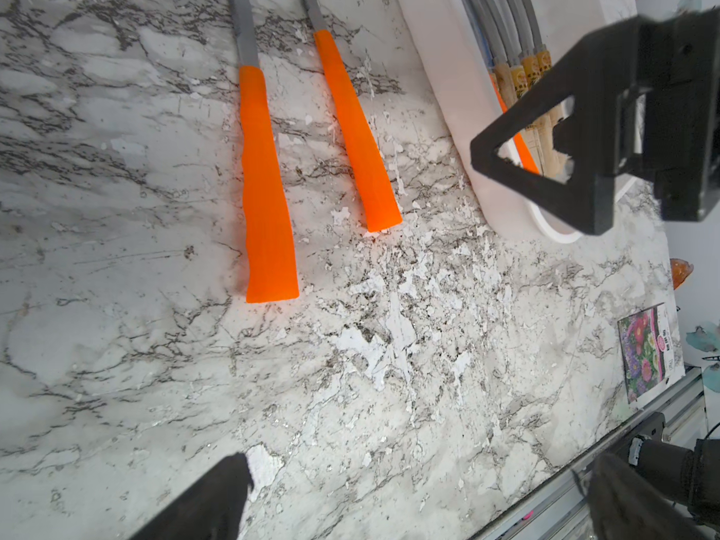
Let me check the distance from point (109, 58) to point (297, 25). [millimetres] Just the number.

122

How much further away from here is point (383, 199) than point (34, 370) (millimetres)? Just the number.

72

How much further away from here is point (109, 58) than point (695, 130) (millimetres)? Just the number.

119

